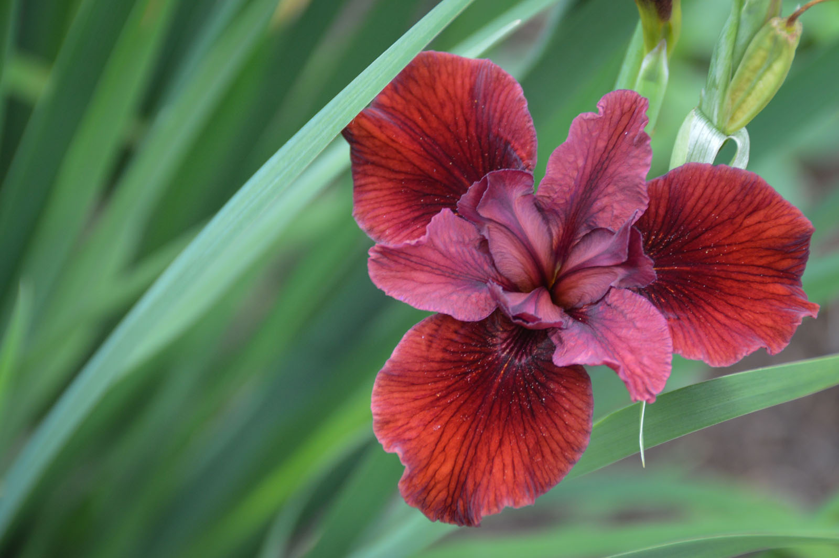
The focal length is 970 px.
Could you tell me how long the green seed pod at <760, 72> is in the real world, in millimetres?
27mm

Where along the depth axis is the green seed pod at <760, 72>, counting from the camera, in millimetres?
197mm

